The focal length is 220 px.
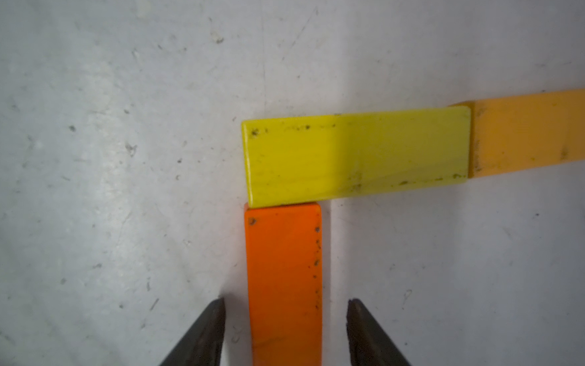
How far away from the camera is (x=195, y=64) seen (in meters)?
0.08

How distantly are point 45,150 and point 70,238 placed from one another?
1.18 inches

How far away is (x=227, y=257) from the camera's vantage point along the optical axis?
92mm

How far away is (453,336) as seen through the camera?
0.399 ft

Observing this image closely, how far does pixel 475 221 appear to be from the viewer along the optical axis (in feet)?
0.37

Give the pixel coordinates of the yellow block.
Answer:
[355, 158]

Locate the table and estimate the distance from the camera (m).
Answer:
(78, 158), 0.077 m

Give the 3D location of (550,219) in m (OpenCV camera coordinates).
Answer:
(0.136, 0.018, 0.122)

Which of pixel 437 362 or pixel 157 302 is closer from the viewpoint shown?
pixel 157 302

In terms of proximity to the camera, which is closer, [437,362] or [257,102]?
[257,102]

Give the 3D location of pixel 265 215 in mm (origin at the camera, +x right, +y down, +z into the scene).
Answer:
(-10, 11, 79)

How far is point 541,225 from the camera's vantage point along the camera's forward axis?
122 mm

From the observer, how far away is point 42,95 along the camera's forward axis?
0.237 feet

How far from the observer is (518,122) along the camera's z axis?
92mm

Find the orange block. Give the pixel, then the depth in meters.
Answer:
(284, 278), 0.084 meters

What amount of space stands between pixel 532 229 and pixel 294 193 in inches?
5.26

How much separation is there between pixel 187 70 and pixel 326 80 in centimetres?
5.2

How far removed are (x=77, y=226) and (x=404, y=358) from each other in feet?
0.38

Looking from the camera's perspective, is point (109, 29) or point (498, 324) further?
point (498, 324)

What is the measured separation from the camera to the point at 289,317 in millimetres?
86
